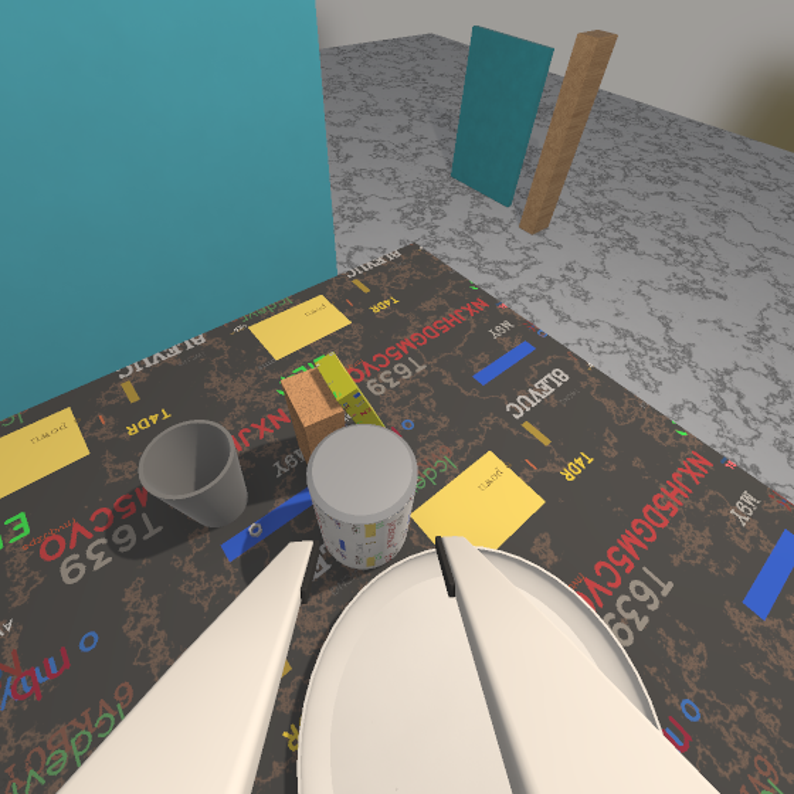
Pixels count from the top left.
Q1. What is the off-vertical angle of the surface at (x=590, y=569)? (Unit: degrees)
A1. About 90 deg.

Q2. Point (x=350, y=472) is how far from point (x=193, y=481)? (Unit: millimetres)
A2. About 171 mm.

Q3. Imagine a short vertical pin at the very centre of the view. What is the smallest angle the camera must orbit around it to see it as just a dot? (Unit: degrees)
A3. About 38 deg.

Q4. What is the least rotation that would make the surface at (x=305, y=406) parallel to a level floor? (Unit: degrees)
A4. About 1 deg.

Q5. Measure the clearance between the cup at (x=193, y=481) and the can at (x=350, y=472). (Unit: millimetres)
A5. About 61 mm.

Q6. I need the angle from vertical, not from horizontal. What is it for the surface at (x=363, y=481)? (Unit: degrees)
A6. About 90 deg.

